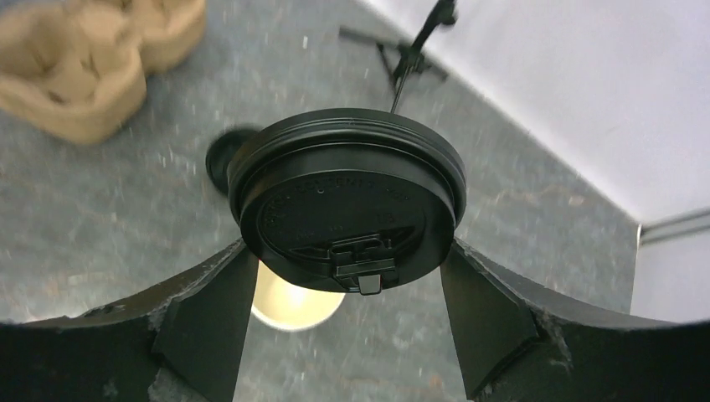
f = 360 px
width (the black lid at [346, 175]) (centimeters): 8.1
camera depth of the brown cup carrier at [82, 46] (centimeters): 34.1
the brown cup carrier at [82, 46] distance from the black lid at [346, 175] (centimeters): 37.6
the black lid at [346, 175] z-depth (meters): 0.105
